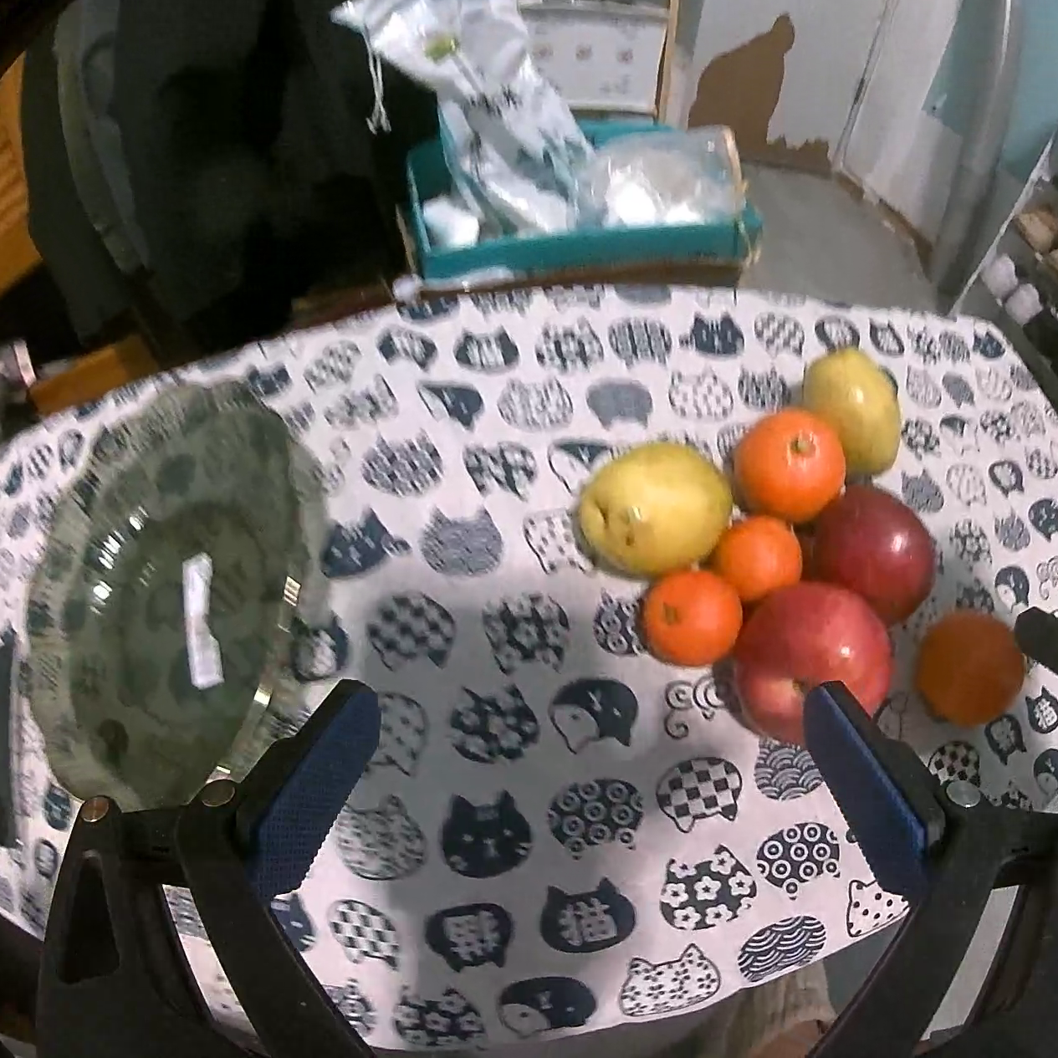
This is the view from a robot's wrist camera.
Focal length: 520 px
Could you work out how the yellow pear @ (x=655, y=508) must move to reach the cloth @ (x=561, y=840), in terms of the camera's left/right, up/down and forward/back?
Options: right by 39 mm, up by 140 mm, back by 19 mm | left by 39 mm, up by 140 mm, back by 19 mm | right by 39 mm, down by 140 mm, back by 19 mm | left by 39 mm, down by 140 mm, back by 19 mm
left by 39 mm, down by 140 mm, back by 19 mm

Imagine someone sliding the grey patterned bowl @ (x=166, y=512) over to the cloth @ (x=561, y=840). Right or left, in the image?
Options: left | right
right

The grey patterned bowl @ (x=166, y=512) is where the teal box @ (x=594, y=247) needs to go. Does it have to move closer to the camera or farther from the camera?
Options: farther | closer
closer

To be placed on the teal box @ (x=594, y=247), does the cloth @ (x=561, y=840) have to go down or up in the frame?
Options: up | down
up

Taking the grey patterned bowl @ (x=166, y=512) as the fixed target, in which direction, right or left, must the teal box @ (x=594, y=247) travel within the frame?
Options: left | right
left

Looking at this image, is the yellow pear @ (x=655, y=508) too wide for a gripper whose fingers open to 34 mm?
Options: No | Yes
Yes

Down or up in the picture: which way must the cloth @ (x=561, y=840) go to end up at the grey patterned bowl @ (x=166, y=512)?
Options: down | up
up

